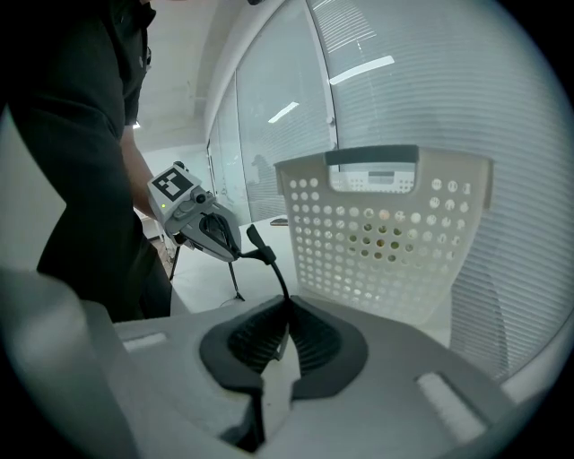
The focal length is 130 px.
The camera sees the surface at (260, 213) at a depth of 1277 millimeters.
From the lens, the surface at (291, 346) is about 142 millimeters away.
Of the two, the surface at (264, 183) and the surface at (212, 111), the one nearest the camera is the surface at (264, 183).
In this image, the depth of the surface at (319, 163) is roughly 132 millimeters.
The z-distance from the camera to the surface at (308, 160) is 136 millimeters.
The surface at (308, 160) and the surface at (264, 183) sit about 995 millimeters from each other.
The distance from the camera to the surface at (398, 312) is 134 millimeters.
